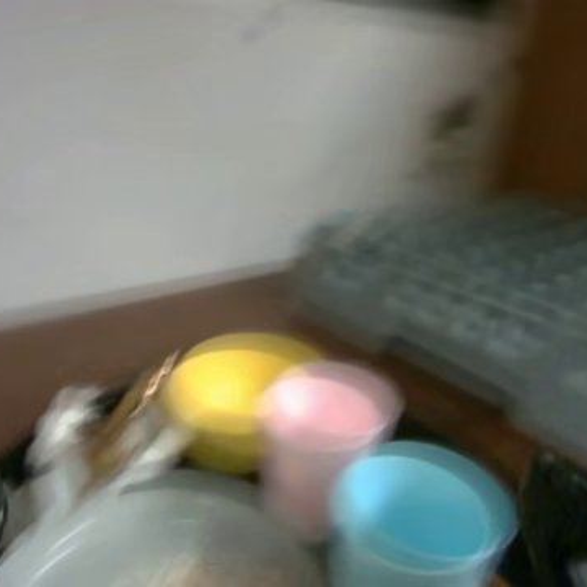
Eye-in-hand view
> How far should the end effector advance along its axis to be level with the yellow bowl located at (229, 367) in millimeters?
316
> Is the yellow bowl on the gripper's right or left side?
left
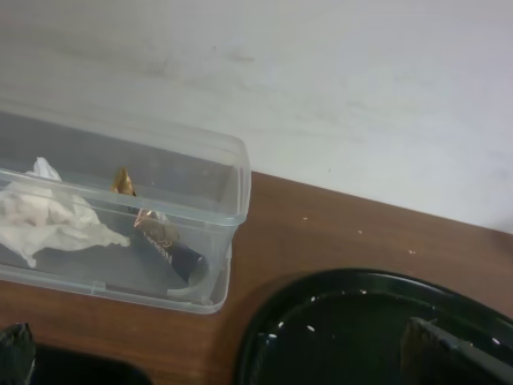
> How far should the end effector advance along its axis to be level with the white napkin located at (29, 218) in millimeters?
205
> Is the white napkin on the gripper's right or left side?
left
